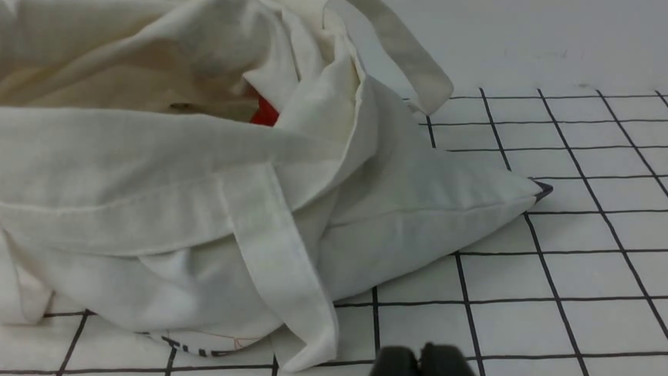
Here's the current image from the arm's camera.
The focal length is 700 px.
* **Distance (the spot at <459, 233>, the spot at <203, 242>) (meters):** 0.140
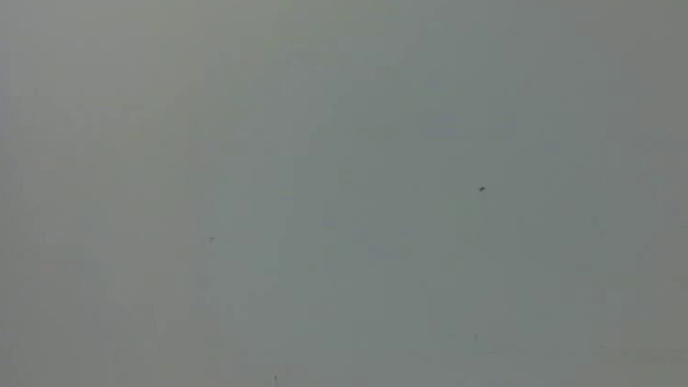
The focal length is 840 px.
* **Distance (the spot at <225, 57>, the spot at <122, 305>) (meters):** 0.188
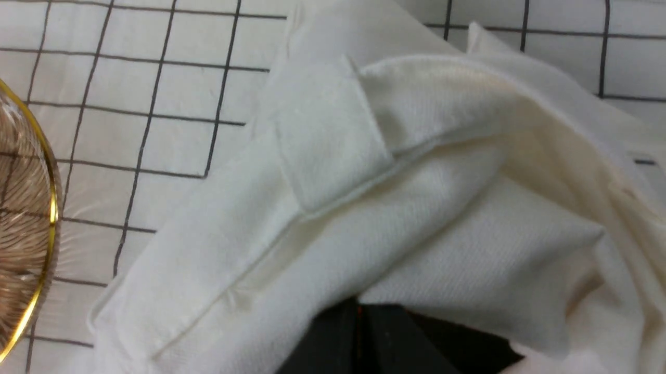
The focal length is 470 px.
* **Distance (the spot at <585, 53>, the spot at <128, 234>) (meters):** 0.311
